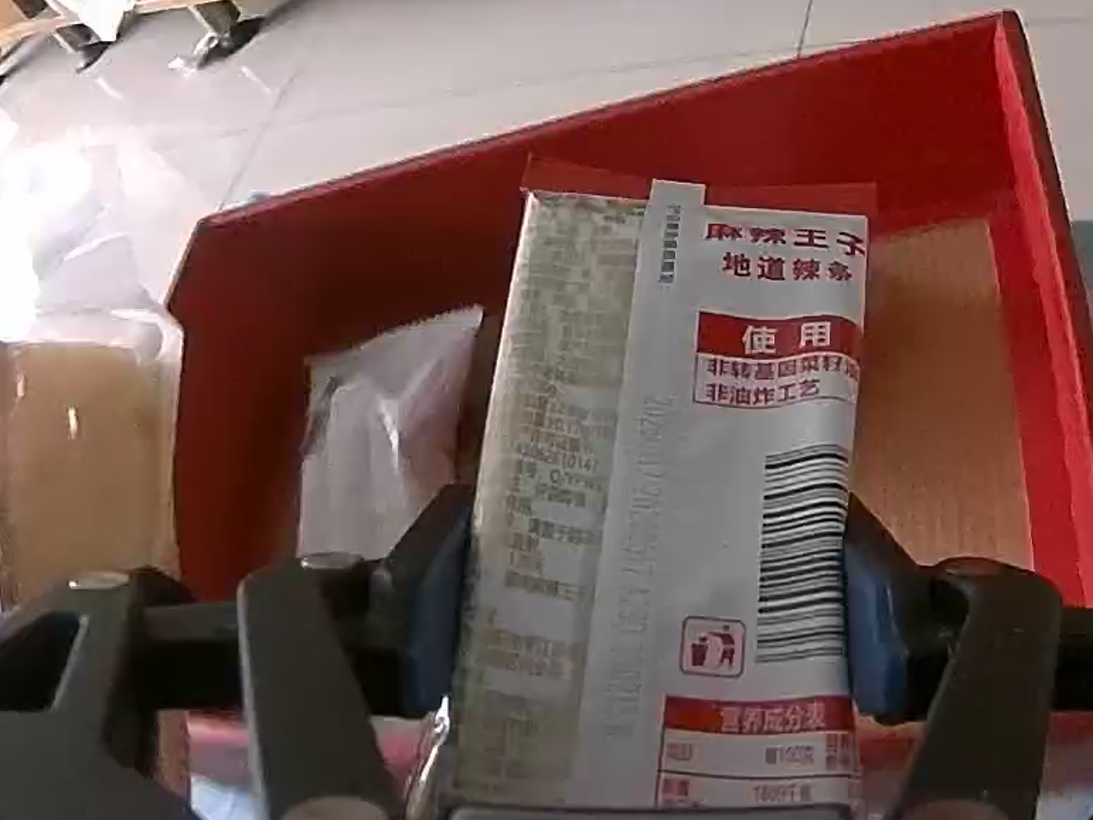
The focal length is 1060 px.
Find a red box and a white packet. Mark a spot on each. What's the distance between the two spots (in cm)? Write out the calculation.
Red box: at (928, 118), depth ~ 29.1 cm
White packet: at (651, 647), depth ~ 12.2 cm
Offset in the image plane ~ 11.9 cm
Depth offset = 29.1 - 12.2 = 16.9 cm
Distance = sqrt(offset in the image plane**2 + depth offset**2) = sqrt(11.9**2 + 16.9**2) = 20.7 cm
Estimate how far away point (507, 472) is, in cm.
13.5
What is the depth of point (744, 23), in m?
0.84
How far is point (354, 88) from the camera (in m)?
1.03
